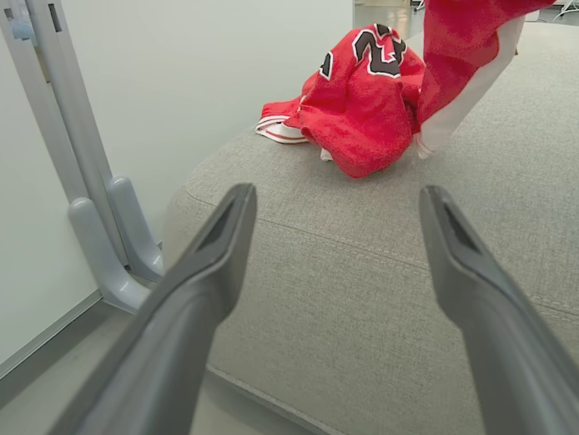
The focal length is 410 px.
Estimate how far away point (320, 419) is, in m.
0.404
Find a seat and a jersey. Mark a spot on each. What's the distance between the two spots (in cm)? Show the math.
Seat: at (542, 222), depth ≈ 31.5 cm
Jersey: at (368, 97), depth ≈ 36.4 cm
Offset across the image ≈ 16.8 cm
Depth offset = 36.4 − 31.5 = 4.9 cm
Total distance = √(offset across the image² + depth offset²) = √(16.8² + 4.9²) = 17.5 cm
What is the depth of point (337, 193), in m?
0.371
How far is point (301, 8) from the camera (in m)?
1.018
